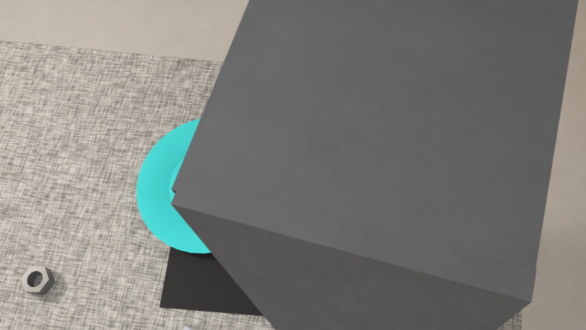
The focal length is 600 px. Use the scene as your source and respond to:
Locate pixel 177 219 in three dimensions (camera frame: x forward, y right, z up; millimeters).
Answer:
(924, -178, -83)

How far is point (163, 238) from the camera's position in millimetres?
905

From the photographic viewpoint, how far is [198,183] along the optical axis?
1.154 feet

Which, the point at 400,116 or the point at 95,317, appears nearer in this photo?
the point at 400,116

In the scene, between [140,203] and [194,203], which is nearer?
[194,203]

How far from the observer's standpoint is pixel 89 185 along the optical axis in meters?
0.973

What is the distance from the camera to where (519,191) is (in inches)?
12.97

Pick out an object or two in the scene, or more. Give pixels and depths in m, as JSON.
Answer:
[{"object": "nut", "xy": [31, 277], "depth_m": 0.908}]

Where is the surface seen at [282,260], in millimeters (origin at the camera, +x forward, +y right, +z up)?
(393, -7, -63)

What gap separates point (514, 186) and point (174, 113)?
0.758m

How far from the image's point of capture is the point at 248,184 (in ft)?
1.143

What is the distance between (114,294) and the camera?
2.933ft

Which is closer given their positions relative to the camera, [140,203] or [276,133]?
[276,133]

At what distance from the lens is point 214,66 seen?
3.418ft

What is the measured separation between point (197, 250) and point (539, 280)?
3.622 feet

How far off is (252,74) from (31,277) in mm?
683

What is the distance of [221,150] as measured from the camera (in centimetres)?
35.9

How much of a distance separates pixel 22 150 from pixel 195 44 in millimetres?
1128
